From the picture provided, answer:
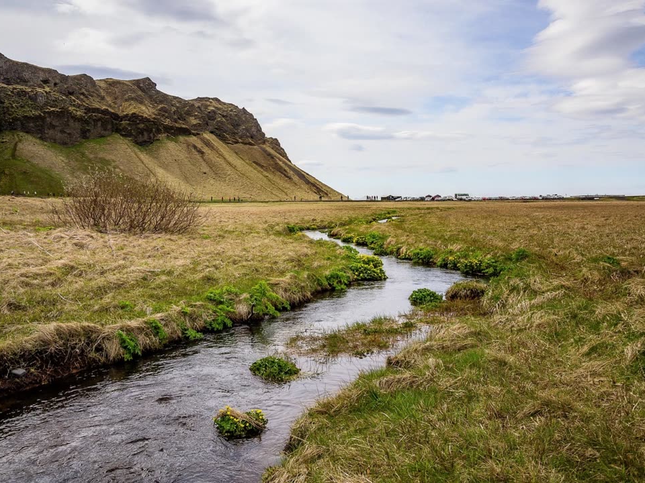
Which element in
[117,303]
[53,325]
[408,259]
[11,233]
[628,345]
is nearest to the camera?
[628,345]

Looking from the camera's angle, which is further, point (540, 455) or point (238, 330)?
point (238, 330)

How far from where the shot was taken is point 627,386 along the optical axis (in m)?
8.69

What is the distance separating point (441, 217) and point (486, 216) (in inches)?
238

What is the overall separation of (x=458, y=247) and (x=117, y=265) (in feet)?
69.6

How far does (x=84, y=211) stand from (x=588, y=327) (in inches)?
1279

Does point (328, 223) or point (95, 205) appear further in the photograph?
point (328, 223)

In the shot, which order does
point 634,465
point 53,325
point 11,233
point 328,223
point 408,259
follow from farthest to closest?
point 328,223 > point 408,259 > point 11,233 > point 53,325 > point 634,465

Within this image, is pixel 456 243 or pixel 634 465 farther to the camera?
pixel 456 243

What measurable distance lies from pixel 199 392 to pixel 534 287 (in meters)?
12.6

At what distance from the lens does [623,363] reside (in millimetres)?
9642

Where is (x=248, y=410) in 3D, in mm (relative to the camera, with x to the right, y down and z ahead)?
(-1556, 3577, 9823)

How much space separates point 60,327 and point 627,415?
13181 mm

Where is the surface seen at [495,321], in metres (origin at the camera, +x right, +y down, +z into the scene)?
(5.38, 2.50, 14.81)

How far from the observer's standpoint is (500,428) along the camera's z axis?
752 cm

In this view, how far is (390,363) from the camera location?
12184 mm

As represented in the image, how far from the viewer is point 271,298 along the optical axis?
18.9 m

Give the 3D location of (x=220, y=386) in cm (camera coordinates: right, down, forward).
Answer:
(-254, 359, 1151)

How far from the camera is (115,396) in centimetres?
1085

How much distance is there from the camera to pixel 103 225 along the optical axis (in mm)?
34157

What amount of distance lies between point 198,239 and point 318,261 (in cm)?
1115

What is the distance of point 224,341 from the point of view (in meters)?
15.0

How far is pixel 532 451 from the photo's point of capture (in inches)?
265
